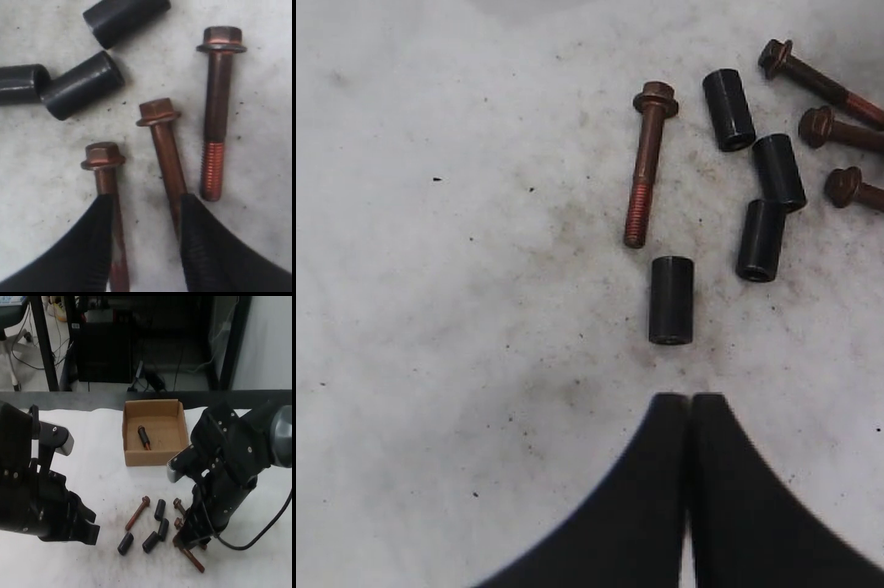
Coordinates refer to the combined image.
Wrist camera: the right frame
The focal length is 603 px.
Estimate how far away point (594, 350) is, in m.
0.24
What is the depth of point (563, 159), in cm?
25.8
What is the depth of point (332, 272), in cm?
21.9
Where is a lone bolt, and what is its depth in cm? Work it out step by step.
Pixel: (645, 160)
Endpoints: (647, 230), (656, 81)
Apparent span = √((656 − 647)² + (230 − 81)²) = 149 px
True span ≈ 6.6 cm
Distance from the camera = focal length × true span / apparent span = 603 × 6.6 / 149 = 26.7 cm
